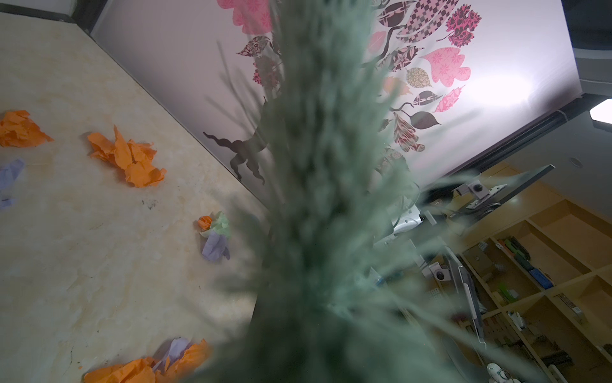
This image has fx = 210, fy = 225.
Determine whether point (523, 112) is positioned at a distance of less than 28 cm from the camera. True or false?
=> false
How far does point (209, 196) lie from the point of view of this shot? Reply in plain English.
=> Approximately 55.1 cm.
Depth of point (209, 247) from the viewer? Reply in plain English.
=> 45.7 cm.
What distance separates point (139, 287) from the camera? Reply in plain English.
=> Close to 33.5 cm.
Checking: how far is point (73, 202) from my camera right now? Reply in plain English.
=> It's roughly 32.7 cm from the lens.
